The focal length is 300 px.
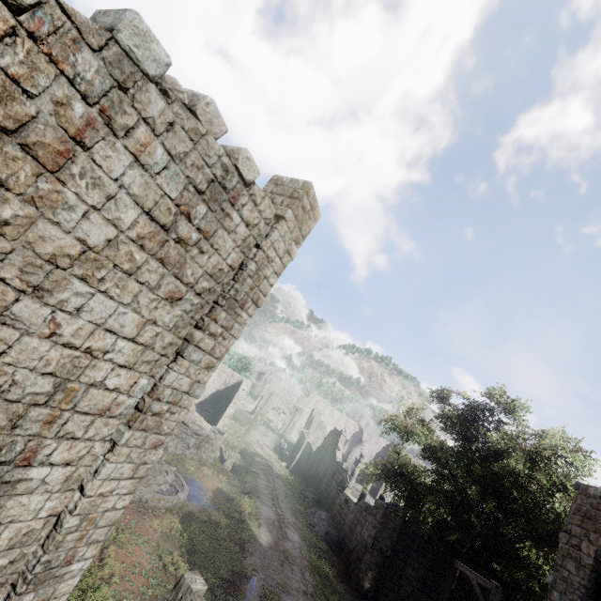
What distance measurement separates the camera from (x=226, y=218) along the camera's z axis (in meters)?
6.31

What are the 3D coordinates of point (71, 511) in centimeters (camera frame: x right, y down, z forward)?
(-420, 387, 552)

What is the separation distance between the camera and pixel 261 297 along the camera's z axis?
7.85m

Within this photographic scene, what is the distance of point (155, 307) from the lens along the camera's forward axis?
18.7ft

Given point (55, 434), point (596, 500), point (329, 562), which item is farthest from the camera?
point (329, 562)

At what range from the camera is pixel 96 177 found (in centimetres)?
414

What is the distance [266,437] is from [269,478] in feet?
59.2

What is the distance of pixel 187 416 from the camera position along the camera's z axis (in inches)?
1093

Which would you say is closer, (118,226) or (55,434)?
(118,226)

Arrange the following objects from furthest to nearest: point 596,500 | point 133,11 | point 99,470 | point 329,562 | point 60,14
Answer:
point 329,562, point 596,500, point 99,470, point 133,11, point 60,14

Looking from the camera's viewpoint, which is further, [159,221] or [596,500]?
[596,500]

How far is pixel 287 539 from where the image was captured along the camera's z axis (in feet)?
58.5

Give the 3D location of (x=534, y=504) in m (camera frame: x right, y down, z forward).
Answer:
(10.01, 8.73, 12.84)

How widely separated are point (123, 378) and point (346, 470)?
2711 centimetres

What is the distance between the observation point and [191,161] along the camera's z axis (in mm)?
5191

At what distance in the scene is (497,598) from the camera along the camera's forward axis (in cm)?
1055

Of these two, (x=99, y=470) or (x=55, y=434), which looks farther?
(x=99, y=470)

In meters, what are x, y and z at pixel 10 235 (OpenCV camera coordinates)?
(-3.52, -0.79, 3.65)

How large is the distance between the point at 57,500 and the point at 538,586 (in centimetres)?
1937

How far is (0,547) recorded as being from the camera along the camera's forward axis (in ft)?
16.0

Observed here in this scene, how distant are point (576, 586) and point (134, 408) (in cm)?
1337

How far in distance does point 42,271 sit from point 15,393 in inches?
72.7

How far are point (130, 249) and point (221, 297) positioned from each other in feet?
7.59
